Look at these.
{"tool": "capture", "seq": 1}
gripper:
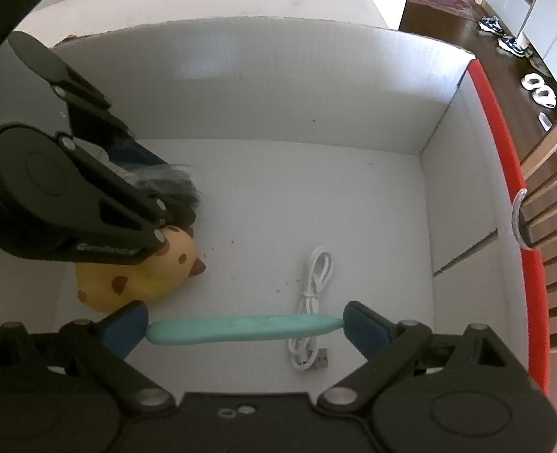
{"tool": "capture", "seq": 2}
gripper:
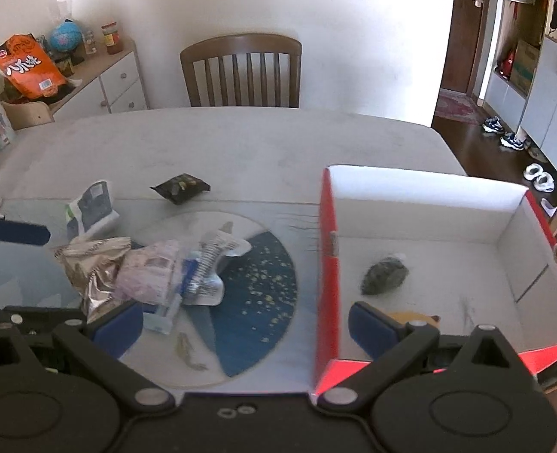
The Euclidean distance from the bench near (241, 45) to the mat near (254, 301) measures 93.2 cm.
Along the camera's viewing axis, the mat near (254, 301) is 32.0 cm out.
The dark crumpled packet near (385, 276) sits 31.2 cm from the camera.
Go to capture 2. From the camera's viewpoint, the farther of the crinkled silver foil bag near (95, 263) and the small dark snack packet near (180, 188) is the small dark snack packet.
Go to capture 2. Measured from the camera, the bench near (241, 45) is 91.1 cm away.
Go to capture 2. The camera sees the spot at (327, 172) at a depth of 29.8 cm.
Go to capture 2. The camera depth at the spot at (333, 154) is 49.2 cm.
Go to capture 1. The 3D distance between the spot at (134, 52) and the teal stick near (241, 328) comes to 17.1 cm.
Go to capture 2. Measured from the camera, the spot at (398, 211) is 33.1 cm away.
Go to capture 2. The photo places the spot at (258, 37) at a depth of 89.6 cm.
